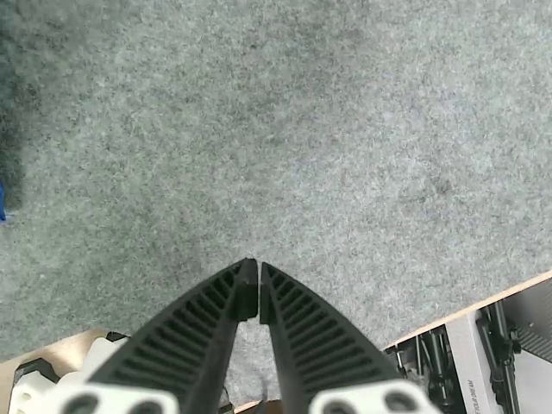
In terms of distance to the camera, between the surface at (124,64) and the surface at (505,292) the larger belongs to the surface at (505,292).
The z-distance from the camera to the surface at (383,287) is 0.297 meters.
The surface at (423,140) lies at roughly 0.291 meters from the camera.
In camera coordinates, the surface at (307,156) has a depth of 0.270 meters.
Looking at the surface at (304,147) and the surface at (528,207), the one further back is the surface at (528,207).
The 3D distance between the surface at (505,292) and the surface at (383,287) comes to 0.115 meters.
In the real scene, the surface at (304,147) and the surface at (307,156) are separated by 0.006 meters, point to point.
